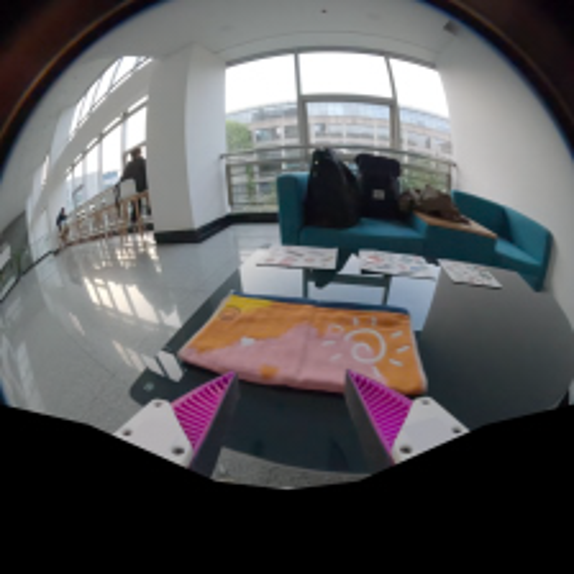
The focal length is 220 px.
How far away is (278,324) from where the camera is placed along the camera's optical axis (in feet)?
1.176

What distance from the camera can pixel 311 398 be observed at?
0.240 meters

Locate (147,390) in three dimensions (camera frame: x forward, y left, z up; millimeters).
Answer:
(239, 194, -144)

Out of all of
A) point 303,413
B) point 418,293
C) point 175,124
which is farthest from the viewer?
point 175,124

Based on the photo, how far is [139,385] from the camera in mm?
243

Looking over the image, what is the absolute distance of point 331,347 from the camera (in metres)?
0.305

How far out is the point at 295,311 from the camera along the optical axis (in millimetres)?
385

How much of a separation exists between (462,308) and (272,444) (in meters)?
0.441

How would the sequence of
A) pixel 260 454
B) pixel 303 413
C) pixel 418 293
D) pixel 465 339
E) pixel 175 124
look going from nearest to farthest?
pixel 260 454
pixel 303 413
pixel 465 339
pixel 418 293
pixel 175 124

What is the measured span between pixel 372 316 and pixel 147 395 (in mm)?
373

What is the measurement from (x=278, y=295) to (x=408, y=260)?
0.398 meters

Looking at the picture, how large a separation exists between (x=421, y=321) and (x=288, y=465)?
1.059 ft

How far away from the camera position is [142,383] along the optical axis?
0.249 metres

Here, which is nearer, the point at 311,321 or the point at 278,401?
the point at 278,401

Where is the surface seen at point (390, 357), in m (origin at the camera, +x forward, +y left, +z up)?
(0.277, -0.143, -0.099)

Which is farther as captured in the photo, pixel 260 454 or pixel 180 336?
pixel 180 336

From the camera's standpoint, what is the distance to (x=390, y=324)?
0.340 m

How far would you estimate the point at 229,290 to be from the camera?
0.477m

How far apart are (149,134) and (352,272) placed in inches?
128.92

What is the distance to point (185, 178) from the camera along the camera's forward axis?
2310 millimetres

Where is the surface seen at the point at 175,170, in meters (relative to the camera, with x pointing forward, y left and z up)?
(2.284, 1.407, 1.457)

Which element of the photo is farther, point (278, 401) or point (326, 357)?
point (326, 357)

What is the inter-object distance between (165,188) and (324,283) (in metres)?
2.880
